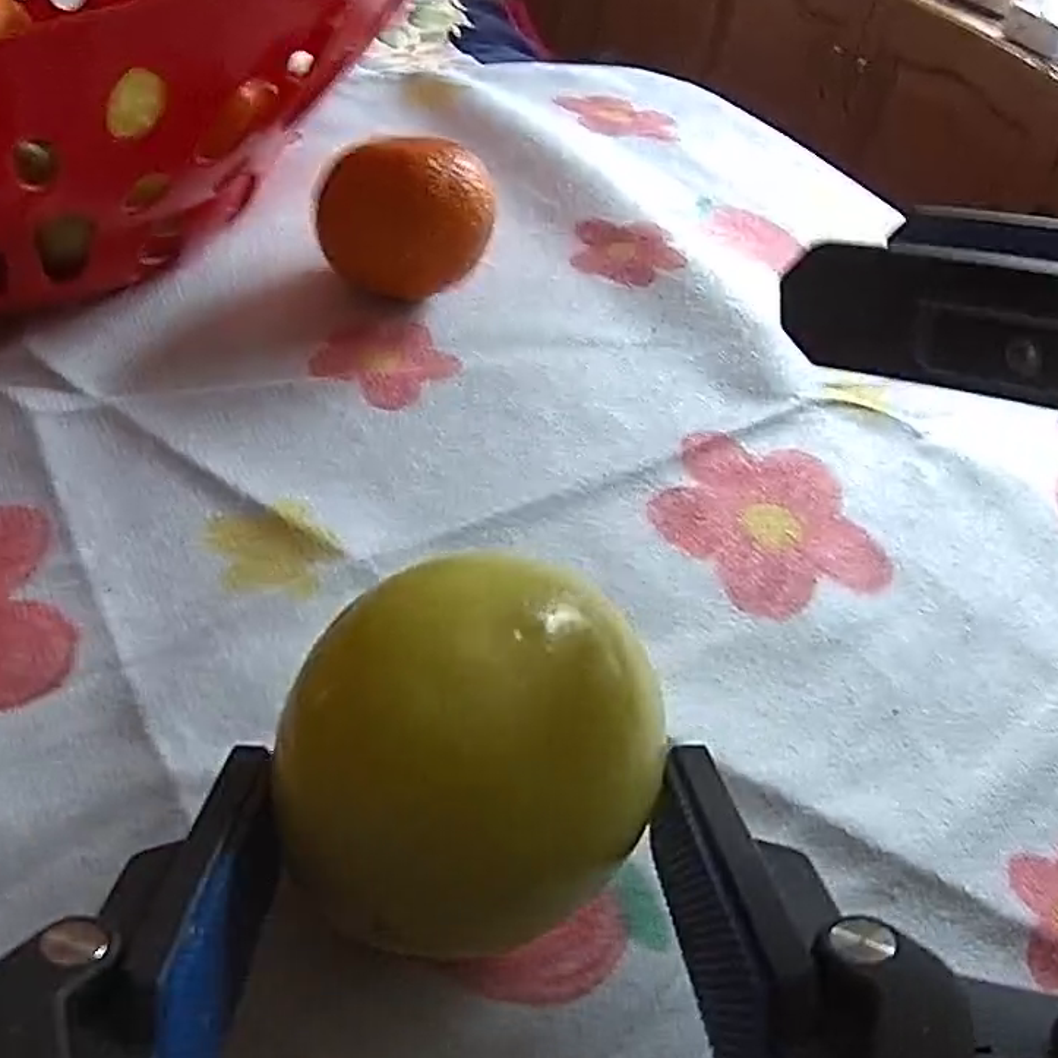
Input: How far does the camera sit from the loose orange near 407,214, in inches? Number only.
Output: 8.0
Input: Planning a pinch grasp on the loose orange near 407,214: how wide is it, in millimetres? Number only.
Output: 45
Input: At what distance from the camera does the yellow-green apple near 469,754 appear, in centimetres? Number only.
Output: 9.3
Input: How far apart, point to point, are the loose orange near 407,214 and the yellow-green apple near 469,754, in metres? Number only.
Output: 0.148
